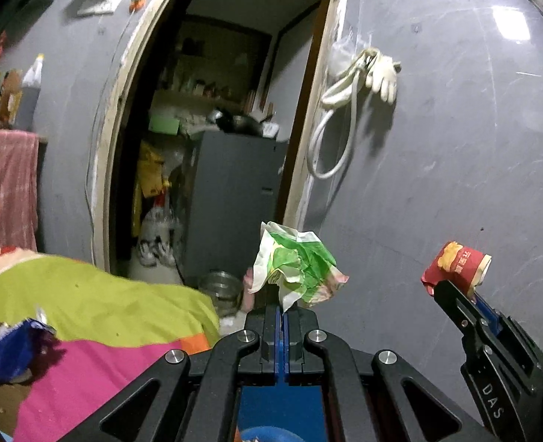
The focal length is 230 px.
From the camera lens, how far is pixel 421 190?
524 mm

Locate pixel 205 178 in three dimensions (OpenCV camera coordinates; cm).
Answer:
(-31.2, -20.1, 103.0)

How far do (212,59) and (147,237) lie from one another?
5.222 feet

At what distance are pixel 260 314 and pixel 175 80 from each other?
6.747 feet

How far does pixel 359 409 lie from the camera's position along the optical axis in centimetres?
4.1

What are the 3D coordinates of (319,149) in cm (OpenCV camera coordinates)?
(18.1, -27.1, 81.8)

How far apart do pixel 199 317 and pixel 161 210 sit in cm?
141.5

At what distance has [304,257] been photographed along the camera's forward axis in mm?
118

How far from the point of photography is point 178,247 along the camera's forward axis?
50.27 inches

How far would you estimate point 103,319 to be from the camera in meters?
0.191

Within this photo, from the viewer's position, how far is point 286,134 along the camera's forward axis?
1.323 m

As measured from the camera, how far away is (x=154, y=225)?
143.2 cm

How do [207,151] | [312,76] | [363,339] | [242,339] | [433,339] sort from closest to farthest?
1. [242,339]
2. [433,339]
3. [363,339]
4. [312,76]
5. [207,151]

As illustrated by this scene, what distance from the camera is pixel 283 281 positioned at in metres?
0.110

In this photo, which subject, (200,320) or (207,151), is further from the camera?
(207,151)

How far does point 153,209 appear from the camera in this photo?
144.5 centimetres

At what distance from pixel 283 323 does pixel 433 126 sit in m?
0.669

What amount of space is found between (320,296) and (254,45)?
7.694 ft

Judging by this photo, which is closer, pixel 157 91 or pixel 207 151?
pixel 207 151

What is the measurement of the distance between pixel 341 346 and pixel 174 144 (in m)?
1.869

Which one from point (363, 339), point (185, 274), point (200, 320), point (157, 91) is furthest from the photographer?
point (157, 91)

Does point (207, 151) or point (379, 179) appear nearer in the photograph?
point (379, 179)

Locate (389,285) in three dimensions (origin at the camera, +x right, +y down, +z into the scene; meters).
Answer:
(0.347, 0.187, 0.589)
